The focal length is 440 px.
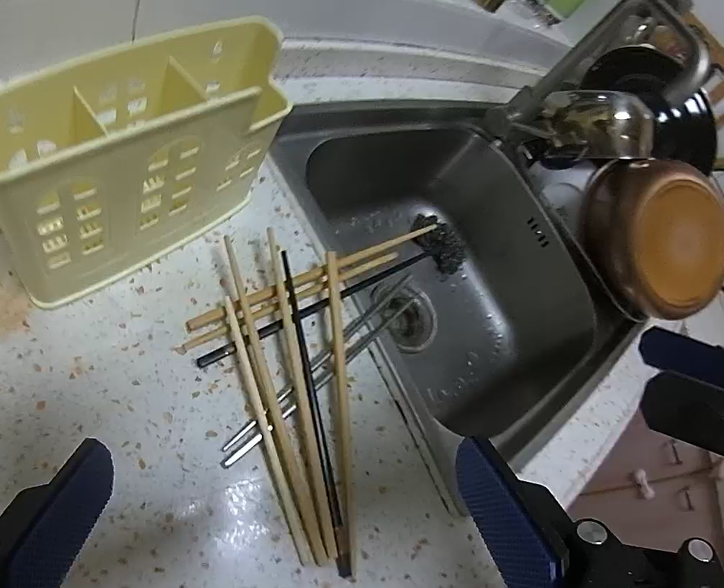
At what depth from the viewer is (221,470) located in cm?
25.7

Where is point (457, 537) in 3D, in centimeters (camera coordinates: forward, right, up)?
(31.3, 8.5, -19.2)

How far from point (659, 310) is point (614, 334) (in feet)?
0.275

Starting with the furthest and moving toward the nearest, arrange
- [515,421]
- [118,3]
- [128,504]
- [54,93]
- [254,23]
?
[515,421], [118,3], [254,23], [128,504], [54,93]

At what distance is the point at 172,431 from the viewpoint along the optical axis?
25.3cm

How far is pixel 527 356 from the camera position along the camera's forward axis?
64.6 cm

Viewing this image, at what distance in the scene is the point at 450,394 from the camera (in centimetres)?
60.9

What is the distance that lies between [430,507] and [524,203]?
1.542 feet

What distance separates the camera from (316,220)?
1.200 feet

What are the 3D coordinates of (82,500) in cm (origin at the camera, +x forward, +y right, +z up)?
(8.0, -6.4, -4.8)

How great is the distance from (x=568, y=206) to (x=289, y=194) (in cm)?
45.9

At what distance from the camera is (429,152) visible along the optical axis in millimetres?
607

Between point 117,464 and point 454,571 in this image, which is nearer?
point 117,464

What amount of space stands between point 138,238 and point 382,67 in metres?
0.406

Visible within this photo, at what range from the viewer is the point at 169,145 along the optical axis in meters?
0.198

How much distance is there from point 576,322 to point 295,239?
431 millimetres

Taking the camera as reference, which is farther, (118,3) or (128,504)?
(118,3)

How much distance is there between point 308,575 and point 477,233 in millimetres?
575

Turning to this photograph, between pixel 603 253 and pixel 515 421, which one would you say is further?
pixel 603 253

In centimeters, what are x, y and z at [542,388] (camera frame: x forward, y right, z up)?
(50.6, 22.6, -11.0)

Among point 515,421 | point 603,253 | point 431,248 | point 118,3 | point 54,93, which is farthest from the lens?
point 431,248

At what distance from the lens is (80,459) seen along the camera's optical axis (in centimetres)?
8.5

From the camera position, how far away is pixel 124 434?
0.778ft
